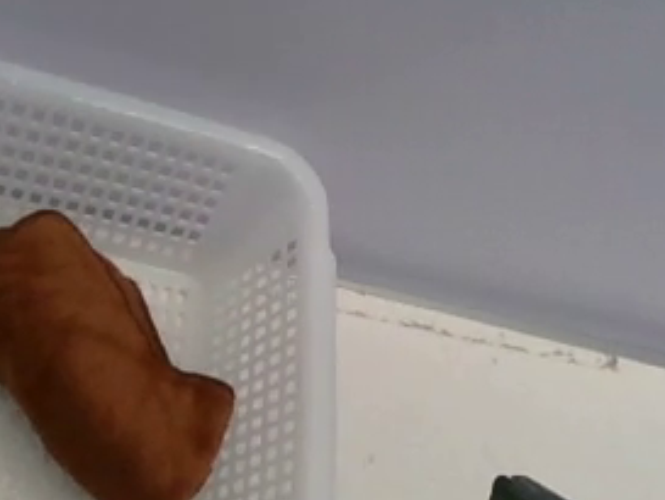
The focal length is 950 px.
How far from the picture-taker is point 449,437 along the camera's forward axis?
61.6 centimetres

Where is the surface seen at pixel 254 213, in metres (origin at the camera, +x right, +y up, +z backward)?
(-0.045, 0.020, -0.539)

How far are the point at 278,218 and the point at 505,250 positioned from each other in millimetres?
168

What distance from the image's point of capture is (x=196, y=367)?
1.803 feet

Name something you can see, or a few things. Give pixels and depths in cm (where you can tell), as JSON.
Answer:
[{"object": "rust-brown towel", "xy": [84, 369], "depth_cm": 45.3}, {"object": "white mesh basket", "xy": [274, 474]}]

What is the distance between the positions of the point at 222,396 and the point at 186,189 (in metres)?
0.12

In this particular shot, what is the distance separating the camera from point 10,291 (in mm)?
453

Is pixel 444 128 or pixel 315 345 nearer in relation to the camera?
pixel 315 345

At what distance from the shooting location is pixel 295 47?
1.522 ft

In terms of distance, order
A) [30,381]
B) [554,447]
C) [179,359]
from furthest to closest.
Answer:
[554,447]
[179,359]
[30,381]

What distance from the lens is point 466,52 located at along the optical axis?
464 millimetres

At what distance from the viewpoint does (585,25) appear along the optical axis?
447 millimetres

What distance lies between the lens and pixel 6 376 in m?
0.46

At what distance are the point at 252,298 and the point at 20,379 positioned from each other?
14.0 cm

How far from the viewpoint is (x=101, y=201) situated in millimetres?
539

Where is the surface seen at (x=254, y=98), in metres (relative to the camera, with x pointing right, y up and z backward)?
(-0.041, 0.077, -0.496)

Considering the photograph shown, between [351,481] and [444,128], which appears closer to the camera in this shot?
[444,128]
